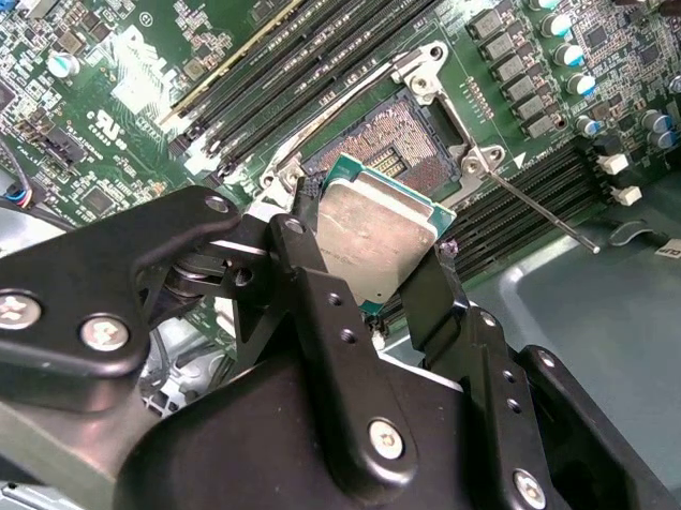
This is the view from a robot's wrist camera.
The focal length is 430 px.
- What's the depth of the surface at <82, 109> in this frame? No need to be exact. Use a full sentence.
- The camera's distance to the surface at <82, 109> comes out to 19 cm.
- What's the depth of the surface at <284, 228> in this frame? No need to be exact. Use a full sentence.
- The camera's distance to the surface at <284, 228> comes out to 11 cm.
- What's the depth of the surface at <611, 192> in this frame? No need to be exact. Use a full sentence.
- The camera's distance to the surface at <611, 192> comes out to 20 cm.
